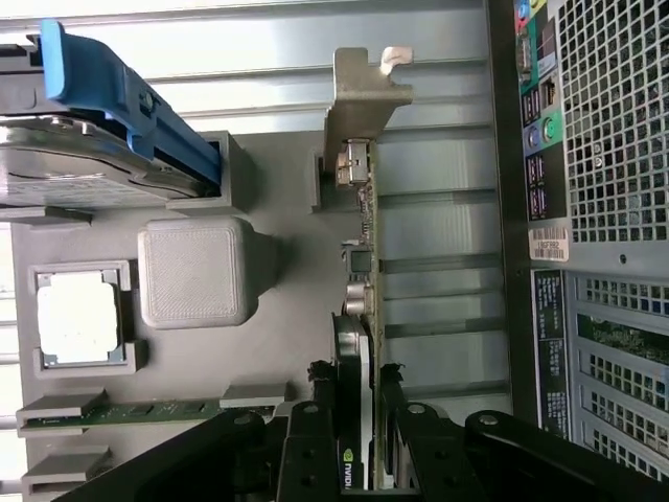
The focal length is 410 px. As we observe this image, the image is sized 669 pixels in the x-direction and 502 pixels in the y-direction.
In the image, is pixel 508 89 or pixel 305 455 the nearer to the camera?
pixel 305 455

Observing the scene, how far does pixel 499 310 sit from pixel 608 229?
9.4 cm

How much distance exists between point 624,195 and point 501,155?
0.274 feet

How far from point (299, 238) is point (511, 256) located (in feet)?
0.406

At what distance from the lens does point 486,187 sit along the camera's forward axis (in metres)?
0.250

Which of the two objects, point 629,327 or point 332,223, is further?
point 332,223

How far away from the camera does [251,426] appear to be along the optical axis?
9.8 cm

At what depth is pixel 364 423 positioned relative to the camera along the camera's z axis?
13.6 cm

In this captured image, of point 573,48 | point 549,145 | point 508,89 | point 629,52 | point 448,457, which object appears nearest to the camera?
point 448,457

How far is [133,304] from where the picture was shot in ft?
0.786

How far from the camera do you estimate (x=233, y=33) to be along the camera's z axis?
0.812ft

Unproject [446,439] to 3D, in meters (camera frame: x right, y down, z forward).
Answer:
(0.025, 0.040, 0.090)

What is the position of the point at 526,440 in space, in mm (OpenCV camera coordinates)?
(44, 42, 92)

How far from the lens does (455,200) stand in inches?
9.84

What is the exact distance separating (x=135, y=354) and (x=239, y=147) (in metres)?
0.130

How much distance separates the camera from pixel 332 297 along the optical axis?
0.809 ft

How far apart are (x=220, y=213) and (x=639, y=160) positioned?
19.3cm

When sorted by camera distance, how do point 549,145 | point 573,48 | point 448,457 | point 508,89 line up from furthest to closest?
1. point 508,89
2. point 549,145
3. point 573,48
4. point 448,457

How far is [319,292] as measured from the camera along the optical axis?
0.807 feet

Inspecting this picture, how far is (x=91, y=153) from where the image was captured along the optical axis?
4.46 inches

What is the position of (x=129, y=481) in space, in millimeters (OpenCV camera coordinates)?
(-39, 43, 77)

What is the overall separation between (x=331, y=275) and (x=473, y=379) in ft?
0.355

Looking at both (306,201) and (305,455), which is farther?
(306,201)
